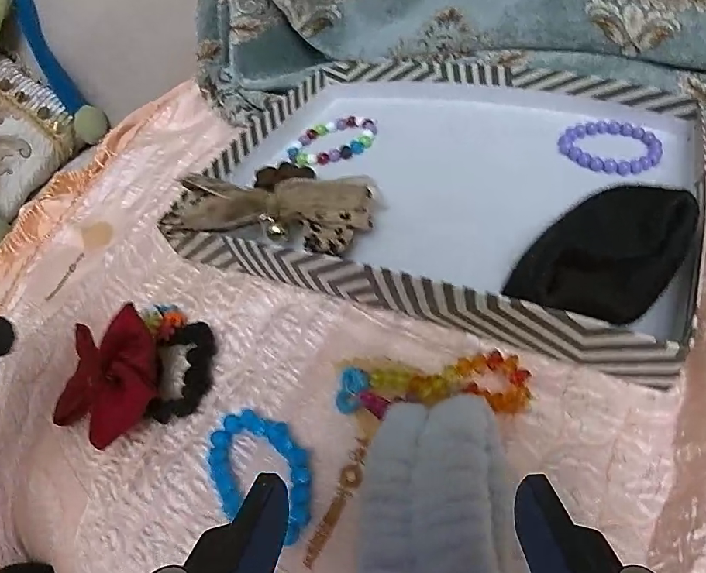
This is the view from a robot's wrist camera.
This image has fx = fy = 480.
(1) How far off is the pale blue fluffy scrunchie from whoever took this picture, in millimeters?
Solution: approx. 137 millimetres
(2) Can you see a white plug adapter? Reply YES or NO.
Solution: NO
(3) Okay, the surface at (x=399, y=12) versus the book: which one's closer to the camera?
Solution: I don't see a book.
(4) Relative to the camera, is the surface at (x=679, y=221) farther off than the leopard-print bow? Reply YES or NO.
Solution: NO
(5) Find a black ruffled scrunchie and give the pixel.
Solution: (x=185, y=368)
